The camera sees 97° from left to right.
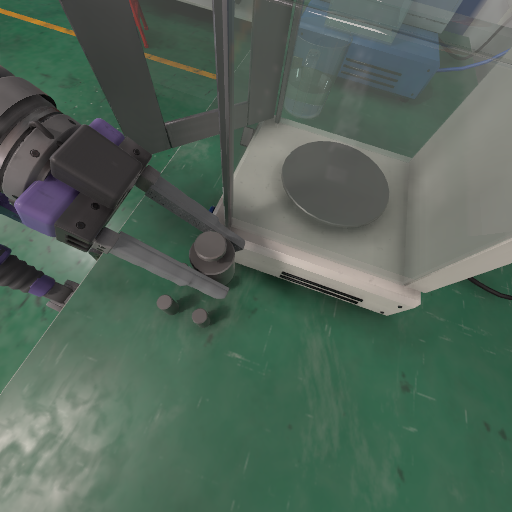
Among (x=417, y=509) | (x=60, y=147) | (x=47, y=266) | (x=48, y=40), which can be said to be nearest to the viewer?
(x=60, y=147)

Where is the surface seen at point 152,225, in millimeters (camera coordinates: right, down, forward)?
(-178, -53, 387)

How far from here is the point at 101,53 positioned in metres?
0.22

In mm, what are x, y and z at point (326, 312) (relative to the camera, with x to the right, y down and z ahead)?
(111, 89, 352)

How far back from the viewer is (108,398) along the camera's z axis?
280mm

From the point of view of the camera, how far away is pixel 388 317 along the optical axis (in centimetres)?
35.8

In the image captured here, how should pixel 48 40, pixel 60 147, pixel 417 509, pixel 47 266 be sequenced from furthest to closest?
pixel 48 40
pixel 47 266
pixel 417 509
pixel 60 147

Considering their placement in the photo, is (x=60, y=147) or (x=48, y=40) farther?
(x=48, y=40)

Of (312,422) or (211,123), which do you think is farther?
(211,123)

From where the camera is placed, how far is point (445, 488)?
274 millimetres

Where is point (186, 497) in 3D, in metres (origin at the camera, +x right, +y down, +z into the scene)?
(-0.077, 0.268, 0.249)

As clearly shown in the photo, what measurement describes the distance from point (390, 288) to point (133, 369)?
35.0 cm

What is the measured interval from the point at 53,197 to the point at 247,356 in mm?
275

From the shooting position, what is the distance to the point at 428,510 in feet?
0.87

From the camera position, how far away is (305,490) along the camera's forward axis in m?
0.26

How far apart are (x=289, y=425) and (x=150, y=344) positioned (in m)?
0.21

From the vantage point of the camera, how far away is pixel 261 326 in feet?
1.09

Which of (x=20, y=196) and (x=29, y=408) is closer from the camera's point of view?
(x=20, y=196)

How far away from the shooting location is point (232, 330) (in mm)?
327

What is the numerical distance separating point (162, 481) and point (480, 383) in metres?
0.45

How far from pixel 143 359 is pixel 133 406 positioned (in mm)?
53

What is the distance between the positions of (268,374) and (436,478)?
23.7cm

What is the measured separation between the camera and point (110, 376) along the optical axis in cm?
28.9
